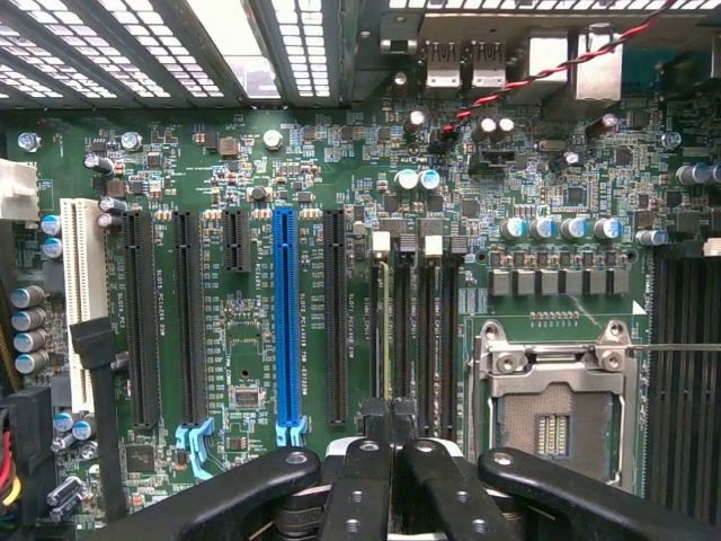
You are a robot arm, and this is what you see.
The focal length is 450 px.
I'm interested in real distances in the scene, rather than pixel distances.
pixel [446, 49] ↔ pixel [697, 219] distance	13.1 cm
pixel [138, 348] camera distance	18.5 cm
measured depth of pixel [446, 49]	16.9 cm
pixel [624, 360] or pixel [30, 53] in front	pixel [30, 53]
